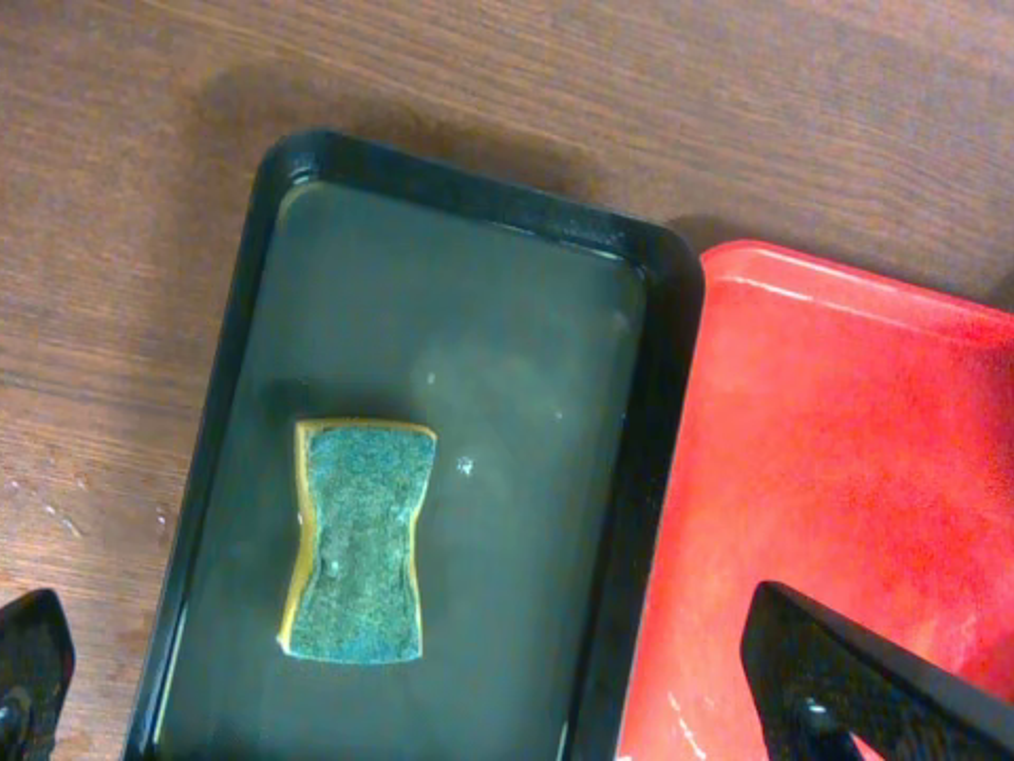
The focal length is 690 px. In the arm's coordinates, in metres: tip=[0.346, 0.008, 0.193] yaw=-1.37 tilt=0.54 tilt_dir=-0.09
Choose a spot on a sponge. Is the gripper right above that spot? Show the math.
Sponge: at (364, 457)
Going straight down, the gripper lands at: (330, 496)
Gap right in the image ≈ 0.013 m
Gap up in the image ≈ 0.016 m
Image right, in the arm's axes = (cos(yaw), sin(yaw)) = (cos(-1.37), sin(-1.37)) = (0.199, -0.980)
Image up, in the arm's axes = (-sin(yaw), cos(yaw)) = (0.980, 0.199)
Move = gap right * image right + gap up * image up = 0.013 * (0.199, -0.980) + 0.016 * (0.980, 0.199) = (0.018, -0.010) m
Target = tip + move = (0.346, 0.008) + (0.018, -0.010) = (0.364, -0.002) m
Length of the move = sqrt(0.018^2 + (-0.010)^2) = 0.021 m
Lined up (within 0.02 m)? 0.021 >= 0.02, so no
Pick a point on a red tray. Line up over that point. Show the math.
Red tray: at (871, 390)
Going straight down, the gripper lands at: (330, 496)
Gap right in the image ≈ 0.274 m
Gap up in the image ≈ 0.049 m
Image right, in the arm's axes = (cos(yaw), sin(yaw)) = (cos(-1.37), sin(-1.37)) = (0.199, -0.980)
Image up, in the arm's axes = (-sin(yaw), cos(yaw)) = (0.980, 0.199)
Move = gap right * image right + gap up * image up = 0.274 * (0.199, -0.980) + 0.049 * (0.980, 0.199) = (0.103, -0.259) m
Target = tip + move = (0.346, 0.008) + (0.103, -0.259) = (0.449, -0.251) m
Length of the move = sqrt(0.103^2 + (-0.259)^2) = 0.279 m
Already lined up (within 0.02 m)? 0.279 >= 0.02, so no
